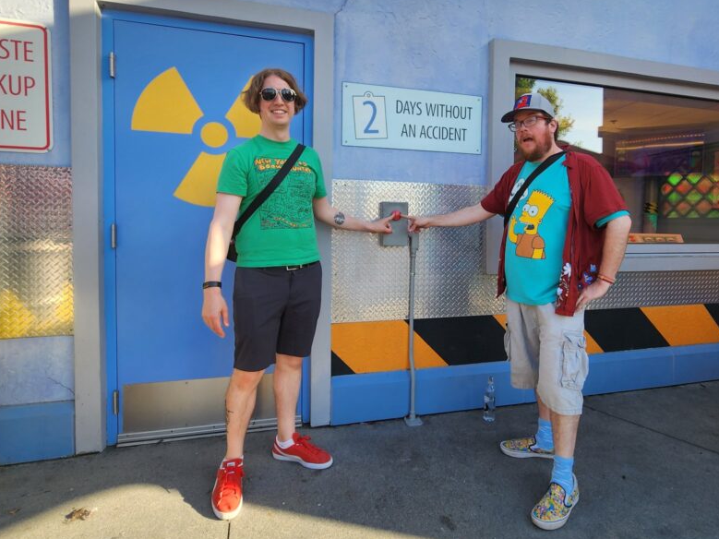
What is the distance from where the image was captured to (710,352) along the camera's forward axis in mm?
3655

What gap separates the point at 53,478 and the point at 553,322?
265cm

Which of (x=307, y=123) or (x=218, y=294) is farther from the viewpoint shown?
(x=307, y=123)

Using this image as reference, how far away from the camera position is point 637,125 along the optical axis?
12.2ft

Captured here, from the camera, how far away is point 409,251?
3.02m

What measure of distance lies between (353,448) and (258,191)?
1593 mm

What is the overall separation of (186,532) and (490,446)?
1655mm

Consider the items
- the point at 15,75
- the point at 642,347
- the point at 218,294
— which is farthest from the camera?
the point at 642,347

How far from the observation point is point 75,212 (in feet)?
8.57

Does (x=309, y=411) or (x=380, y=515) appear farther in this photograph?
(x=309, y=411)

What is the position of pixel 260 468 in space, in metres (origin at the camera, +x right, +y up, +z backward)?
(-0.52, -1.07, -2.62)

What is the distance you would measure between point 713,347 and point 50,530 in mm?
4602

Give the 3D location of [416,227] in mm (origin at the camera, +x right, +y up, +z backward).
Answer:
(353, 257, -2730)

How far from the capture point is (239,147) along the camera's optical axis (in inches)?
86.7

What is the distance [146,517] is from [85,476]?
553 mm

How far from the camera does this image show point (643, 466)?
2530 mm

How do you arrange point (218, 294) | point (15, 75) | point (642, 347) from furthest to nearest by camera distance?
1. point (642, 347)
2. point (15, 75)
3. point (218, 294)

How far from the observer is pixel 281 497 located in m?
2.37

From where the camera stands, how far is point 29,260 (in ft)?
8.68

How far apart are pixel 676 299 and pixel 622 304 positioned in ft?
1.80

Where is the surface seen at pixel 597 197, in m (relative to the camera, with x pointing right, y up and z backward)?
(1.13, 0.34, -2.06)

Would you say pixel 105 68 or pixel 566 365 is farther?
pixel 105 68

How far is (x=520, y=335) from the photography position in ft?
8.00
